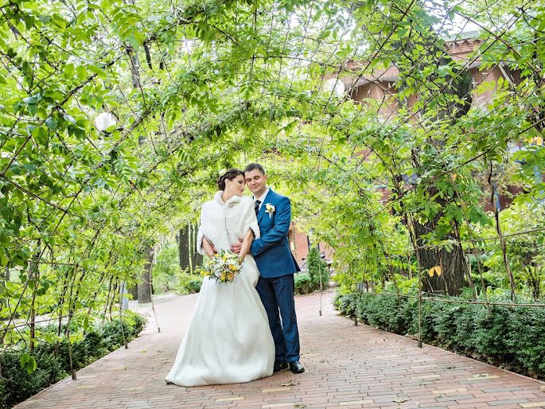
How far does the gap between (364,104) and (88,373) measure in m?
4.69

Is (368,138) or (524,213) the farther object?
(524,213)

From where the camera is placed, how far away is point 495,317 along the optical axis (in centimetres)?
509

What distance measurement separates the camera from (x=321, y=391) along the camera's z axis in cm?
455

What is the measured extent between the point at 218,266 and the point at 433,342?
2.95m

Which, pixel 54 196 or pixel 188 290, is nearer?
pixel 54 196

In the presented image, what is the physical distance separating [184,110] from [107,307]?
11.1 ft

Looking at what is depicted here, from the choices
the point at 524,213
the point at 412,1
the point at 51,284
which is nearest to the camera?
the point at 412,1

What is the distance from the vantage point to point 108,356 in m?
8.08

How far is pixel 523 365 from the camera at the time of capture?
4753 millimetres

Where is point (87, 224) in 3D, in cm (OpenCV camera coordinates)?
(-188, 21, 557)

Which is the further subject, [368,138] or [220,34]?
[368,138]

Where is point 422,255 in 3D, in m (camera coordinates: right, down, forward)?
(2.33, 0.80, 8.85)

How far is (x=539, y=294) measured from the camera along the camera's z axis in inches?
314

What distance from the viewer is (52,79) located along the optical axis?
398 cm

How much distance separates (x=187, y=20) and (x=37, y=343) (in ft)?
12.5

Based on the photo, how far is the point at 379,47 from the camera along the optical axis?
503 centimetres

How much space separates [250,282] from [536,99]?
299 centimetres

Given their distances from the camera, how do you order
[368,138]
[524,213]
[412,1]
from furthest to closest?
[524,213], [368,138], [412,1]

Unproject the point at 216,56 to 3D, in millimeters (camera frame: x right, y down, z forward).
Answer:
(-572, -1519, 5717)

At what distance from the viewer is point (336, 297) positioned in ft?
40.5

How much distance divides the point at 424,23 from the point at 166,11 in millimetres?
2146

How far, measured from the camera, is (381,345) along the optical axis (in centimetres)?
689
